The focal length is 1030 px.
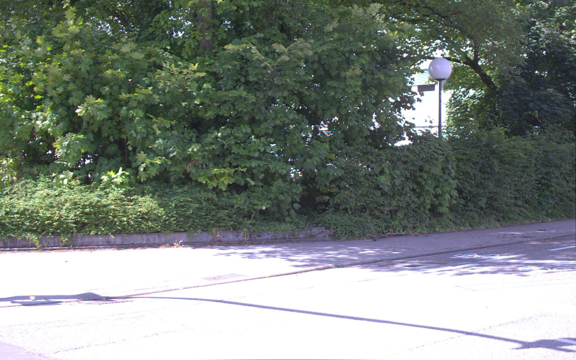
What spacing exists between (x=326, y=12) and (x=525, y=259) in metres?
8.23

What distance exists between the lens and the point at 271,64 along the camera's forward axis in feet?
58.9

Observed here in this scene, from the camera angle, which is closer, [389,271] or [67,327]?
[67,327]

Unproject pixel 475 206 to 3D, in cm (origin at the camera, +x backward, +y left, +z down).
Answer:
(-2352, -432, 68)

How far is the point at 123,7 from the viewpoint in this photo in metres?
22.0

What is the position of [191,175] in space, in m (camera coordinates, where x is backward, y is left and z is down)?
(-18.59, 1.71, -0.02)

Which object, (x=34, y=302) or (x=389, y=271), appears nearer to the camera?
(x=34, y=302)

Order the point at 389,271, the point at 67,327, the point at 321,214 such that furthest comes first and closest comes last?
the point at 321,214
the point at 389,271
the point at 67,327

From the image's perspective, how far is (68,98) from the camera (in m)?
18.4

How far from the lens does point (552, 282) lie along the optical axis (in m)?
13.2

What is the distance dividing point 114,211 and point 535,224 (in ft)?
37.0

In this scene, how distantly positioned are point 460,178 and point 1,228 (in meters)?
10.0

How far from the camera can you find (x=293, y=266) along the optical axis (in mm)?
15796

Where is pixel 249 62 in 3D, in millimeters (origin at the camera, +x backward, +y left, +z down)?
(-19932, 709, -2190)

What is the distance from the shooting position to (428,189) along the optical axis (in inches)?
865

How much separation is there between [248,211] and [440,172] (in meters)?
4.85

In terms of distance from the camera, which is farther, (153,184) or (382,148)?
(382,148)

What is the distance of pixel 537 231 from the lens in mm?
22710

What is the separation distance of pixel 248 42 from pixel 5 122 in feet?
15.1

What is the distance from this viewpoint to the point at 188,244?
18.1m

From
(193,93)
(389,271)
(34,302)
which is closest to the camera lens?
(34,302)

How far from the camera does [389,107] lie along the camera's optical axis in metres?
20.3

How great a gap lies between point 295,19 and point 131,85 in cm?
325
